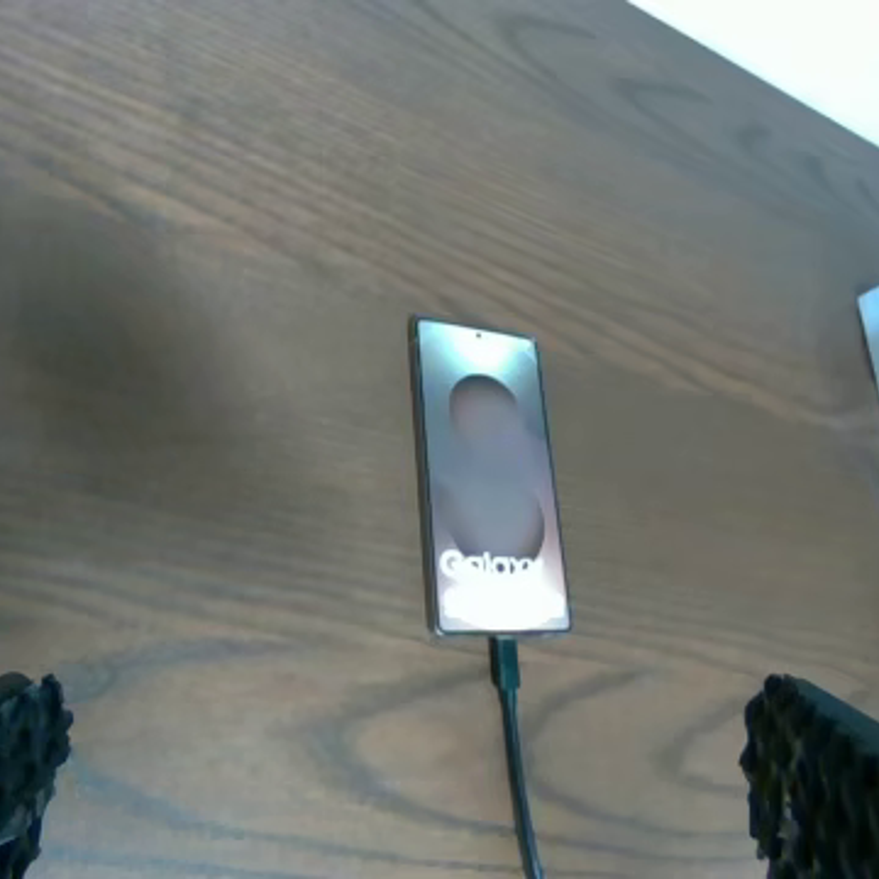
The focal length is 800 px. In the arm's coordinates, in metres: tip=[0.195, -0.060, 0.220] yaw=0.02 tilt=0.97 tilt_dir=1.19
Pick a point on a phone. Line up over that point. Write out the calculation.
Phone: pixel (479, 406)
Where the gripper would land: (87, 758)
Gap right in the picture: about 0.166 m
Gap up in the picture: about 0.174 m
Picture right, in the arm's axes = (cos(yaw), sin(yaw)) = (cos(0.02), sin(0.02)) = (1.000, 0.020)
Picture up, in the arm's axes = (-sin(yaw), cos(yaw)) = (-0.020, 1.000)
Move = gap right * picture right + gap up * picture up = 0.166 * (1.000, 0.020) + 0.174 * (-0.020, 1.000) = (0.163, 0.177) m
Target = tip + move = (0.195, -0.060) + (0.163, 0.177) = (0.358, 0.117) m
Length of the move = sqrt(0.163^2 + 0.177^2) = 0.241 m
Already lined up (within 0.02 m)? 0.241 >= 0.02, so no
